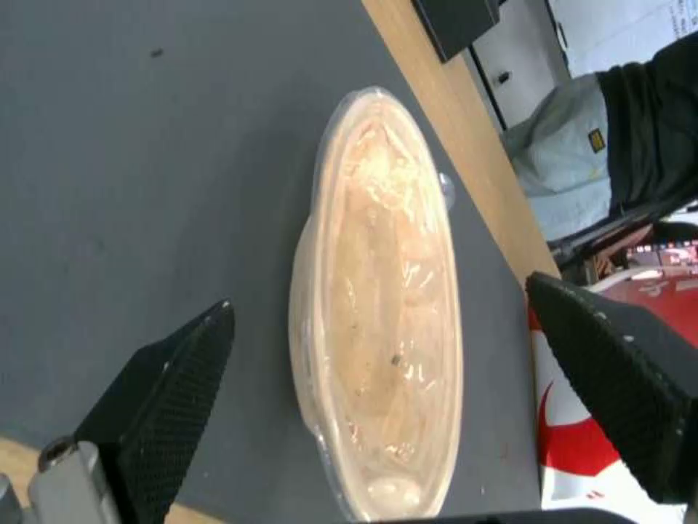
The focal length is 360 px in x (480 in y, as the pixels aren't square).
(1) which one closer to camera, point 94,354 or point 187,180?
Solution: Between point 94,354 and point 187,180, the lens is nearest to point 94,354.
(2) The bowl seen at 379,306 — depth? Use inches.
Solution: The bowl seen at 379,306 appears at a camera distance of 10.5 inches.
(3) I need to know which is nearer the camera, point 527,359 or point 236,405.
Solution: Comparing point 527,359 with point 236,405, the nearer to the camera is point 236,405.
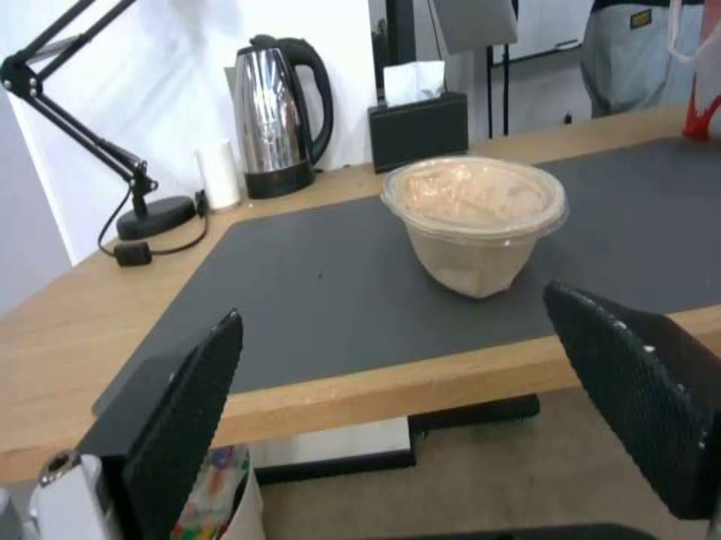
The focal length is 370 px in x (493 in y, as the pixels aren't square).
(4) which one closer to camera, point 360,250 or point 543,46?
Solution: Between point 360,250 and point 543,46, the lens is nearest to point 360,250.
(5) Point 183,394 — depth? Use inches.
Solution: Point 183,394 appears at a camera distance of 3.2 inches.
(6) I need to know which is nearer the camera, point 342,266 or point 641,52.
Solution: Comparing point 342,266 with point 641,52, the nearer to the camera is point 342,266.
